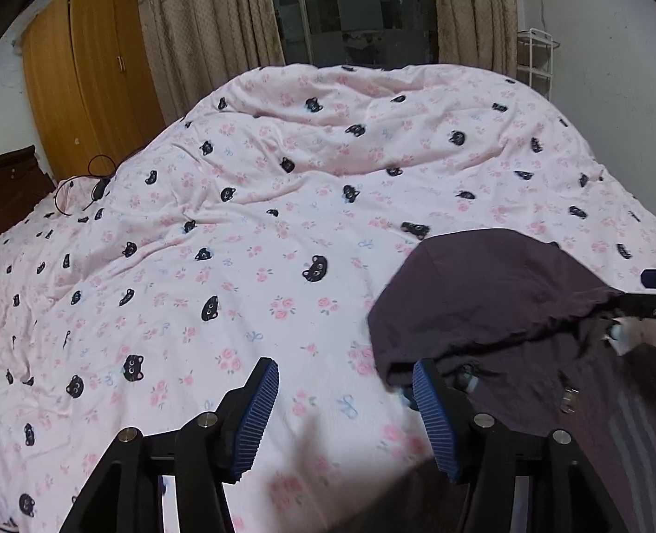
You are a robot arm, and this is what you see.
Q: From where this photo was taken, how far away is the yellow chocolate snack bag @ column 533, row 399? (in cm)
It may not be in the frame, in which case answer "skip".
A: skip
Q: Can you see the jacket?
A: Yes.
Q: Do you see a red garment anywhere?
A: No.
